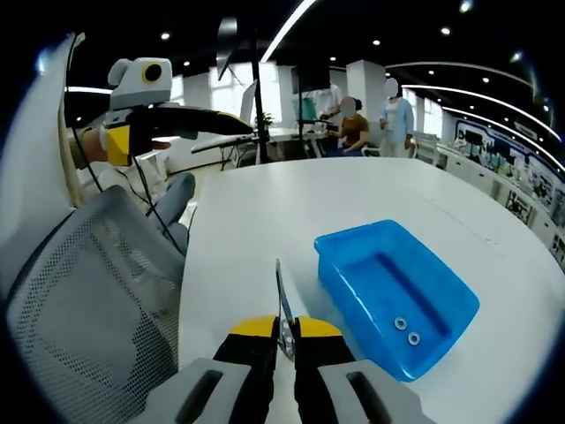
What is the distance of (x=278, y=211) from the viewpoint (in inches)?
14.27

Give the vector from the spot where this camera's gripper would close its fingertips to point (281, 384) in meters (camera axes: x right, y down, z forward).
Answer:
(-0.007, 0.070, -0.013)

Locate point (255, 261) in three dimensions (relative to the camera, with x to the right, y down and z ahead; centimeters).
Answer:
(-3.9, 4.8, 24.5)

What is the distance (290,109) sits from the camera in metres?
3.74

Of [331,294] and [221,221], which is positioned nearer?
[331,294]

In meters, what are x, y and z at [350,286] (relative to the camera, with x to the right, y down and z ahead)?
(0.054, 0.050, 0.142)

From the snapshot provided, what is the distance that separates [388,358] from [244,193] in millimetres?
439

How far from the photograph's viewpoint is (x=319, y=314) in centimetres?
17.3

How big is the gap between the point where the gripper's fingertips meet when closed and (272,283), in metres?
0.09

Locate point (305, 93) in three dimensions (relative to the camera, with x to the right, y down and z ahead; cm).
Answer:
(22.8, -143.9, 163.7)

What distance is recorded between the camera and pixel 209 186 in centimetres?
52.3

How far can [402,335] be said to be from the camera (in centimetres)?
13.4

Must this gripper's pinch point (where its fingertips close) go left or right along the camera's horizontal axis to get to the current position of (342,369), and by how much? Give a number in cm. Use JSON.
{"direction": "right", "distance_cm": 1.7}

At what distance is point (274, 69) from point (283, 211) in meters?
4.50

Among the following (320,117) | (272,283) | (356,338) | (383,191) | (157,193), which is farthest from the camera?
(320,117)

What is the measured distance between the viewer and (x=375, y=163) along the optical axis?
2.293ft

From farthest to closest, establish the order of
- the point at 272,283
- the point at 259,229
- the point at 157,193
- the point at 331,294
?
1. the point at 157,193
2. the point at 259,229
3. the point at 272,283
4. the point at 331,294

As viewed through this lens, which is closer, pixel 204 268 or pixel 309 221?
pixel 204 268

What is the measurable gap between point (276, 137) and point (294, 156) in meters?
0.81

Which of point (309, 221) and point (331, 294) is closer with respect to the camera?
point (331, 294)

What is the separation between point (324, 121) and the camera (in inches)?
69.34

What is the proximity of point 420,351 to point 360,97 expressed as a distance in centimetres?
425.6

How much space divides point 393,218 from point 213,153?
424.9cm

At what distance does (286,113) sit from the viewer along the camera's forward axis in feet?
12.36

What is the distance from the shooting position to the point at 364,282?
20.1 cm

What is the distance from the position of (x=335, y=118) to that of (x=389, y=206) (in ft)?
7.44

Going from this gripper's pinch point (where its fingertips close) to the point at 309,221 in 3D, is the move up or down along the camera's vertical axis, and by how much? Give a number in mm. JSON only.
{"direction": "up", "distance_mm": 70}
